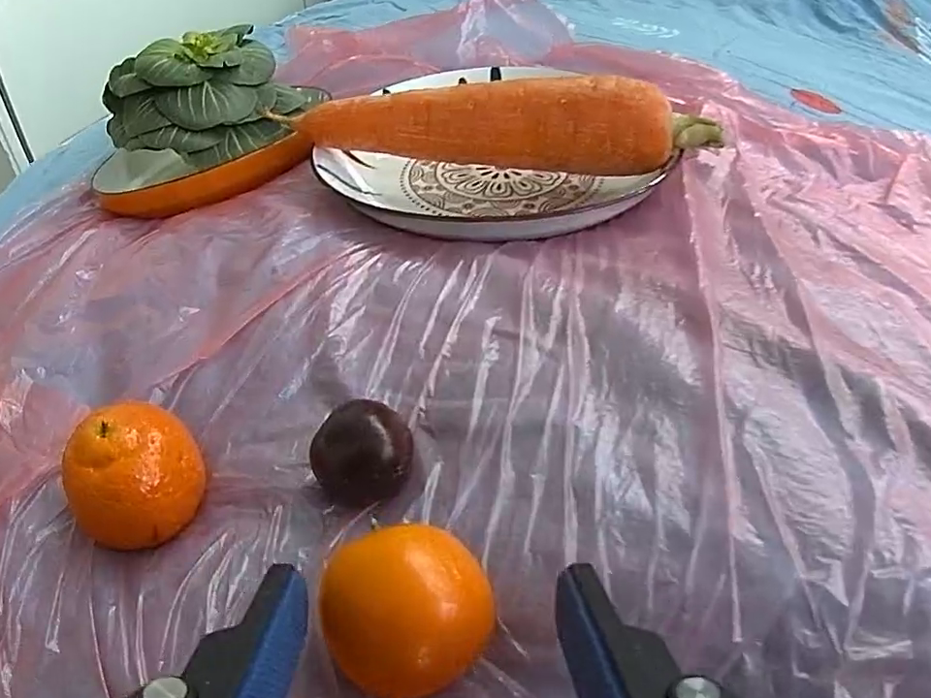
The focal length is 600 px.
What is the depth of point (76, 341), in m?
0.217
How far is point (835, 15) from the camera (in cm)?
52.0
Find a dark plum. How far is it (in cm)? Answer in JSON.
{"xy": [361, 450], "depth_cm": 15.4}
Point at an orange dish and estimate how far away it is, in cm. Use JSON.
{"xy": [196, 184], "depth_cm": 29.5}
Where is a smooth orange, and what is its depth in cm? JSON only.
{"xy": [405, 610], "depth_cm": 11.3}
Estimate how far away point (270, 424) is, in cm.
18.5
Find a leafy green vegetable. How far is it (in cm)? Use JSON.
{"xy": [190, 92], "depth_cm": 29.9}
